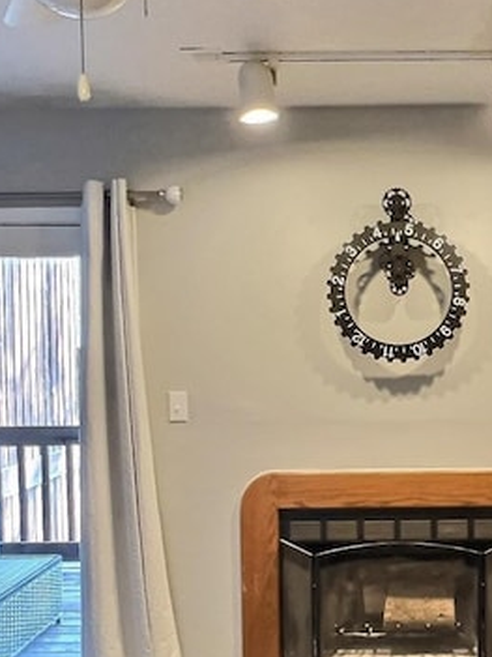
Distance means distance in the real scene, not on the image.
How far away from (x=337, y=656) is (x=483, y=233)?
5.81ft

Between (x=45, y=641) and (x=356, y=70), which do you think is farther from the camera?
(x=45, y=641)

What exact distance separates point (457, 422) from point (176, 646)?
144 cm

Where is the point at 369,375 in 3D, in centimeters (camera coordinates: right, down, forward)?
(50, 19, 341)

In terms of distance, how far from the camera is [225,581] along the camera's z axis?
3470mm

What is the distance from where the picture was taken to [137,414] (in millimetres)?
3394

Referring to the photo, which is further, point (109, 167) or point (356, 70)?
point (109, 167)

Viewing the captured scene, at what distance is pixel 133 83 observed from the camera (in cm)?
325

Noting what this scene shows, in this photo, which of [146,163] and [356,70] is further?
[146,163]

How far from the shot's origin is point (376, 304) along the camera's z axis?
134 inches

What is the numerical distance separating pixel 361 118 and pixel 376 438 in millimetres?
1275

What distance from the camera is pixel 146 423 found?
3.42 metres

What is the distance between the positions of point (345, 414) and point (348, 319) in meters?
0.39

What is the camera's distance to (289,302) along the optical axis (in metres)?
3.47

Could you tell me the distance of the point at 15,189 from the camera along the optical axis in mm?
3641

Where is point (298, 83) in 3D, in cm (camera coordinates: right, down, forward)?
(20, -87, 316)

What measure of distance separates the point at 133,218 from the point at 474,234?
1.35m

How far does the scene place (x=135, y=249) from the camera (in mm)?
3547

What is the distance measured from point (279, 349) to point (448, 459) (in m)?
0.81

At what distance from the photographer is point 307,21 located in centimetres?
260

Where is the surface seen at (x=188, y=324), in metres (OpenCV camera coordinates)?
(-0.22, -0.01, 3.53)
